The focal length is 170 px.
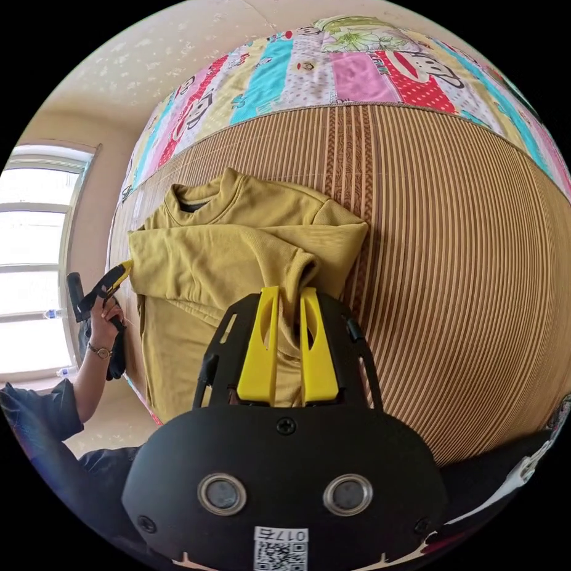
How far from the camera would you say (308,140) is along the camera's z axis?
0.20 metres

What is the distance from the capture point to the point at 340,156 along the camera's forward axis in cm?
17.8

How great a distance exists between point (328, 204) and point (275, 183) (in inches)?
3.26

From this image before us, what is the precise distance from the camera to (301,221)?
195 mm

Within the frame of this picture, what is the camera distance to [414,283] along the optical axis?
0.15 meters

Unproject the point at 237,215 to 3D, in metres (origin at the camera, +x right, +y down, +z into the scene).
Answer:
(-0.068, -0.100, 0.231)

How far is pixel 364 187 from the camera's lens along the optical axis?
169 millimetres

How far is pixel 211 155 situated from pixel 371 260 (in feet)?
1.15

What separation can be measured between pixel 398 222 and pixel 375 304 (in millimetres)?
93

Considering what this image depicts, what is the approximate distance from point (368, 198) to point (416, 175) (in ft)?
0.23

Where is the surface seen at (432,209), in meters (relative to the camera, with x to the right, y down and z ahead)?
(0.160, -0.085, 0.137)

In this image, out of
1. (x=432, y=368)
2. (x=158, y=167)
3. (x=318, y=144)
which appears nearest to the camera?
(x=432, y=368)

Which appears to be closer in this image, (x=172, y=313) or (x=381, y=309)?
(x=381, y=309)

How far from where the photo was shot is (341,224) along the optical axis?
6.83 inches

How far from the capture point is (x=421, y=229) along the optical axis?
14.5 cm

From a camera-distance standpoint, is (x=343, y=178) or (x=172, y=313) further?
(x=172, y=313)

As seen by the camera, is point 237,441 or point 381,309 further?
point 381,309

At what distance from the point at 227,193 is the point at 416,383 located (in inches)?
13.78

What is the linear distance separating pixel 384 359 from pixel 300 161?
26.8cm

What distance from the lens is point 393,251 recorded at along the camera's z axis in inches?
6.27

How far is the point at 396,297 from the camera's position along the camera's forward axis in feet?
0.52

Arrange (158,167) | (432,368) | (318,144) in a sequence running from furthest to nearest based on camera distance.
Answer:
1. (158,167)
2. (318,144)
3. (432,368)

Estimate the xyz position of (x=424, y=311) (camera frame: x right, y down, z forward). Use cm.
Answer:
(14.5, 2.6, 14.4)
